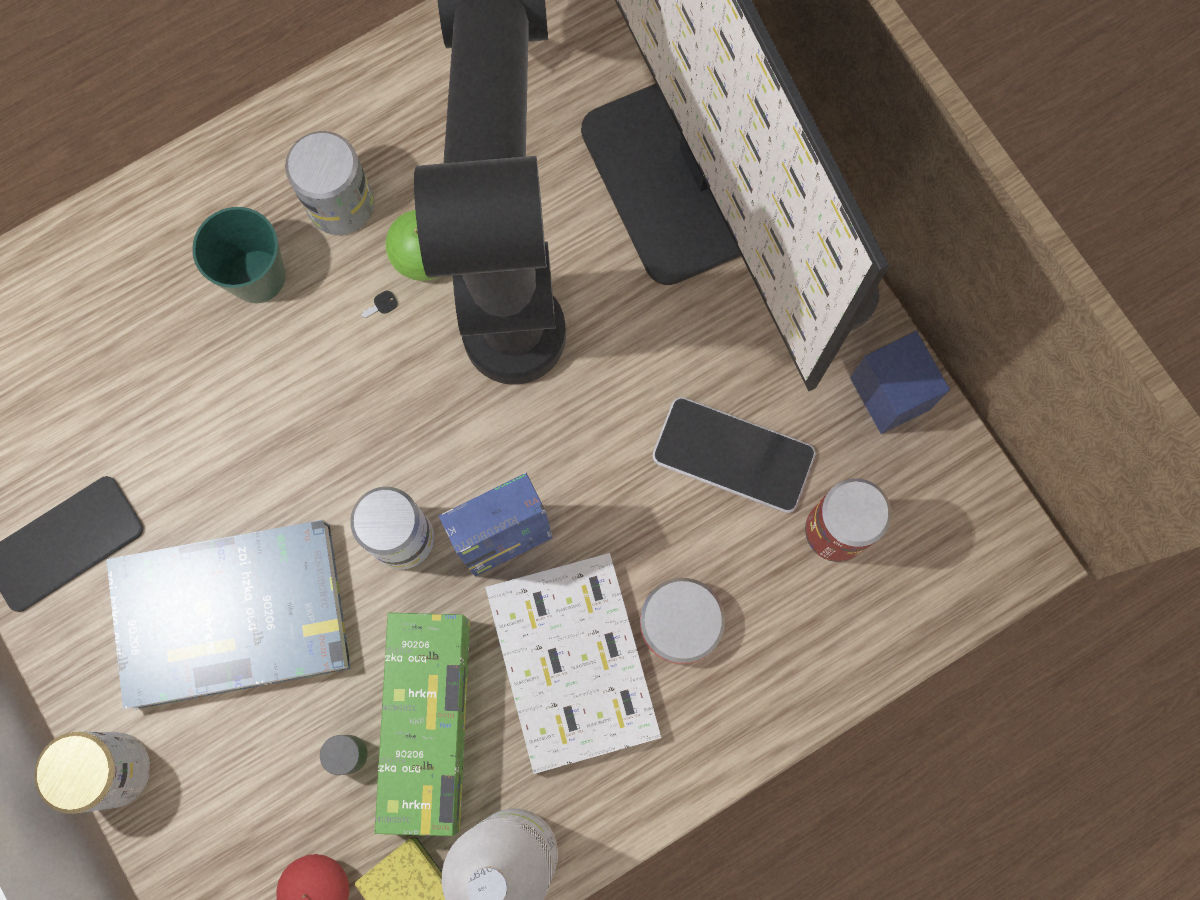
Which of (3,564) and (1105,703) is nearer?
(3,564)

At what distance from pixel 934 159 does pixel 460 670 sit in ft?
2.136

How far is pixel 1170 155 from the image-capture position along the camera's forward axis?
2324 millimetres

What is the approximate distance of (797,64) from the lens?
1382mm

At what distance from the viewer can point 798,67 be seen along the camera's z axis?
138.4 cm

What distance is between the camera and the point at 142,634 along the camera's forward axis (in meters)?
1.351

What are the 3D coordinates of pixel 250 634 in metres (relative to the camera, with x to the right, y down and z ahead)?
(-0.349, 0.184, 1.350)

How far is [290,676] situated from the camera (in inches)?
52.82

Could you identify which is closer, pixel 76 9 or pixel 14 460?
pixel 14 460

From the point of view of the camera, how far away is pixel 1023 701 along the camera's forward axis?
2.133m

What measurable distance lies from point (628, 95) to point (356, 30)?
1052 mm

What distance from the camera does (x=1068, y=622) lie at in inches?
84.98

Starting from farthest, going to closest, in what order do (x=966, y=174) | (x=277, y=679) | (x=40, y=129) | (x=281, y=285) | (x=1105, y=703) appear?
1. (x=40, y=129)
2. (x=1105, y=703)
3. (x=281, y=285)
4. (x=277, y=679)
5. (x=966, y=174)

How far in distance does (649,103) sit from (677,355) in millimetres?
288

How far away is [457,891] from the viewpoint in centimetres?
108.2

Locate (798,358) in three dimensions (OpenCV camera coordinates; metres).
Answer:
(0.195, -0.090, 1.330)

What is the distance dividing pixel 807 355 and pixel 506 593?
384 mm

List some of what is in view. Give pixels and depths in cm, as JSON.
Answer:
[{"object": "can", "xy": [330, 182], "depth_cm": 137.0}]
